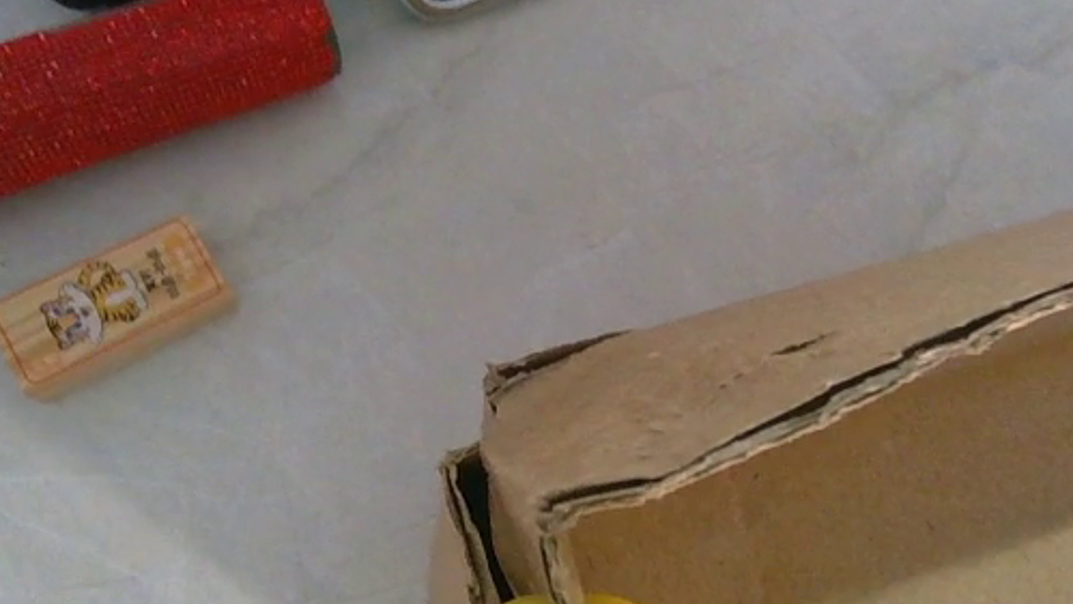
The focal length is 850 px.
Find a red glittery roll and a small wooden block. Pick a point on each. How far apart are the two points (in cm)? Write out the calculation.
Red glittery roll: at (102, 91), depth ≈ 22.8 cm
Small wooden block: at (108, 306), depth ≈ 23.5 cm
Offset across the image ≈ 5.8 cm
Depth offset = 23.5 − 22.8 = 0.7 cm
Distance = √(offset across the image² + depth offset²) = √(5.8² + 0.7²) = 5.8 cm
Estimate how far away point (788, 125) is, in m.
0.309
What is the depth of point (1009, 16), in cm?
34.3
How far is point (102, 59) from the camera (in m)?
0.227
